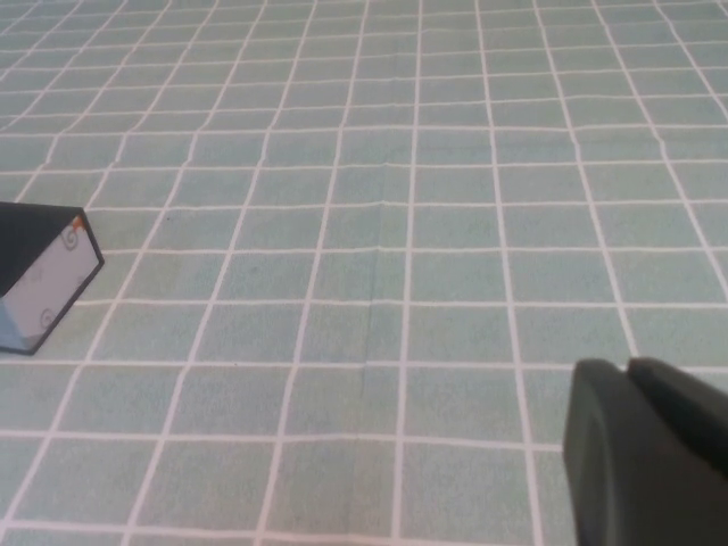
The range from the camera to the case located at column 44, row 276 is 32.7 centimetres.
Measured from the camera, the closer of the spot at pixel column 489, row 200 and the spot at pixel column 209, row 451 is the spot at pixel column 209, row 451.
From the look of it, the spot at pixel column 445, row 308 is 32.3 centimetres from the camera.
